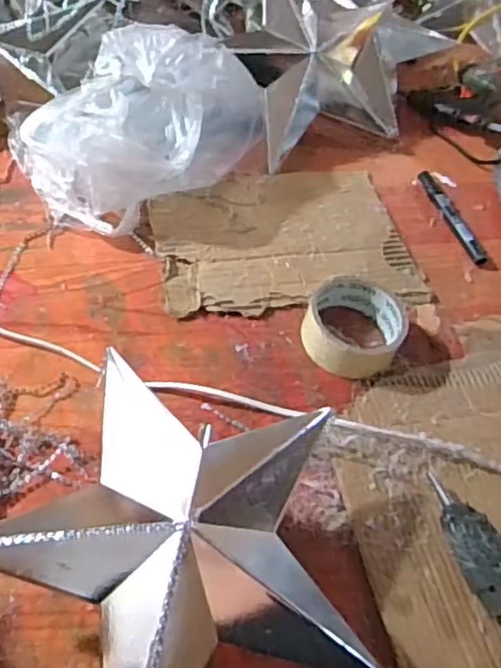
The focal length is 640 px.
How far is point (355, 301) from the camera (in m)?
0.55
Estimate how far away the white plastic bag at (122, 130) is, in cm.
66.2
